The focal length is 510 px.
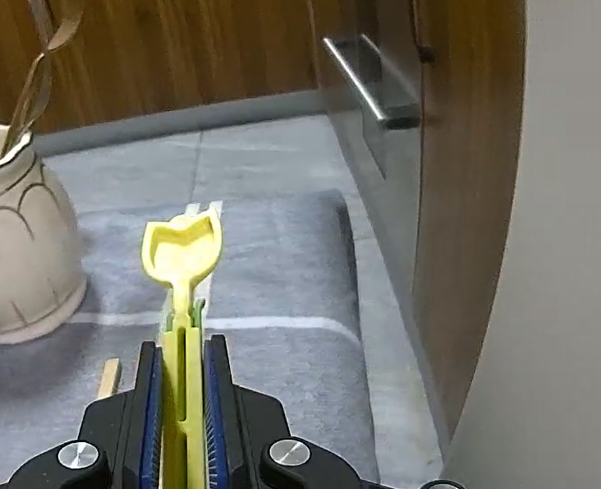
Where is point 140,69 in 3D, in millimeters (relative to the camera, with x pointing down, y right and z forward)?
(-584, -512, 1548)

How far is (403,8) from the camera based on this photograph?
1.930 ft

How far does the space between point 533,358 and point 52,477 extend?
163 millimetres

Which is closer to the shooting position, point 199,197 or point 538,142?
point 538,142

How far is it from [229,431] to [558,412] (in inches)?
4.98

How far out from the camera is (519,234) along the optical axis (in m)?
0.174

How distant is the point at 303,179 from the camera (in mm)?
1386

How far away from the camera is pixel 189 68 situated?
1572mm

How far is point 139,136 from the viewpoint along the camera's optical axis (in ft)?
5.539

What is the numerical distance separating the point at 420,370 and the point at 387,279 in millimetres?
256

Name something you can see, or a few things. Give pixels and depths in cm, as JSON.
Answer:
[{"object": "grey checked cloth", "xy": [268, 348], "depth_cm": 22.6}, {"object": "yellow plastic spoon", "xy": [183, 258], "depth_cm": 14.3}]

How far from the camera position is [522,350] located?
181mm

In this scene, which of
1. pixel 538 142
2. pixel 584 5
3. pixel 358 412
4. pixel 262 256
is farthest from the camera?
pixel 262 256

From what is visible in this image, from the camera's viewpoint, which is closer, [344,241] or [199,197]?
[344,241]

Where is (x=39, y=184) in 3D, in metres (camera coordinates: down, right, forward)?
(-0.029, -0.124, 0.219)

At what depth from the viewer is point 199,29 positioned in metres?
1.502

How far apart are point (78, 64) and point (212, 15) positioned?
0.485 m

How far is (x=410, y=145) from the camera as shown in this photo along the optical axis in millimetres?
691
